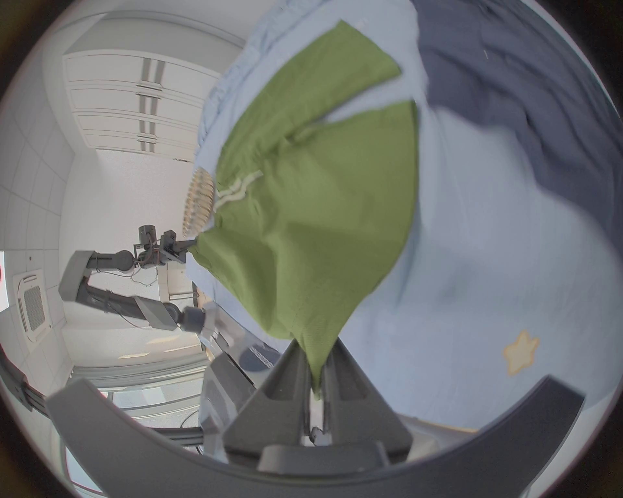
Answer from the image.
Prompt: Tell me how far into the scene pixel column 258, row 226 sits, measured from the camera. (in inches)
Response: It's 10.0 inches away.

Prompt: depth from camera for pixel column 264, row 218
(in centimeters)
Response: It's roughly 24.1 centimeters from the lens.

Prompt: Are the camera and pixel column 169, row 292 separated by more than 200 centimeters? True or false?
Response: True

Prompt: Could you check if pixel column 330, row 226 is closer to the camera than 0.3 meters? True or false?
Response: True

